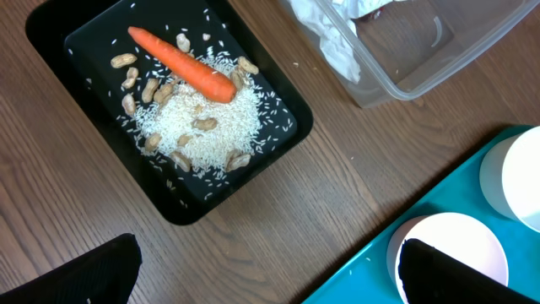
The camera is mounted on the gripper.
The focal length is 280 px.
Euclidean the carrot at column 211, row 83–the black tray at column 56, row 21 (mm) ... 184
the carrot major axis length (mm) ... 132
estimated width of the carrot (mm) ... 23
